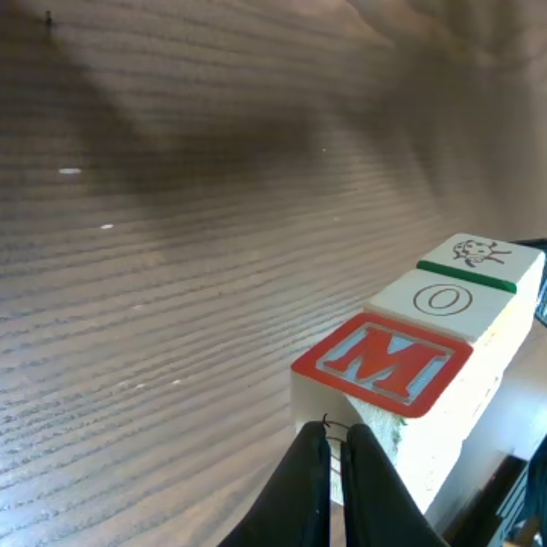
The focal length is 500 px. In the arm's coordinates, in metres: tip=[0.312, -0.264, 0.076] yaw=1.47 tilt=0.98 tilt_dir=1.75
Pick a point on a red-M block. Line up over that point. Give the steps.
Red-M block: at (380, 365)
Spot straight below the gripper: (94, 350)
Error right in the picture ≈ 0.015 m
Error up in the picture ≈ 0.014 m (as if seen from straight overhead; perspective puts the point's pixel below the landing spot)
Picture right, in the arm's axes = (cos(yaw), sin(yaw)) = (cos(1.47), sin(1.47)) = (0.101, 0.995)
Picture up, in the arm's axes = (-sin(yaw), cos(yaw)) = (-0.995, 0.101)
Move = error right × picture right + error up × picture up = 0.015 × (0.101, 0.995) + 0.014 × (-0.995, 0.101) = (-0.012, 0.016) m
New position = tip + move = (0.312, -0.264) + (-0.012, 0.016) = (0.300, -0.248) m
Distance to move = √((-0.012)² + 0.016²) = 0.02000 m
Lined up before the move (within 0.02 m)? 0.02000 ≥ 0.02, so no
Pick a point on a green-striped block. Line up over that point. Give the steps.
Green-striped block: at (479, 257)
Spot straight below the gripper: (94, 350)
Error right in the picture ≈ 0.073 m
Error up in the picture ≈ 0.027 m
Picture right, in the arm's axes = (cos(yaw), sin(yaw)) = (cos(1.47), sin(1.47)) = (0.101, 0.995)
Picture up, in the arm's axes = (-sin(yaw), cos(yaw)) = (-0.995, 0.101)
Move = error right × picture right + error up × picture up = 0.073 × (0.101, 0.995) + 0.027 × (-0.995, 0.101) = (-0.019, 0.075) m
New position = tip + move = (0.312, -0.264) + (-0.019, 0.075) = (0.293, -0.189) m
Distance to move = √((-0.019)² + 0.075²) = 0.077 m
Lined up before the move (within 0.02 m)? 0.077 ≥ 0.02, so no
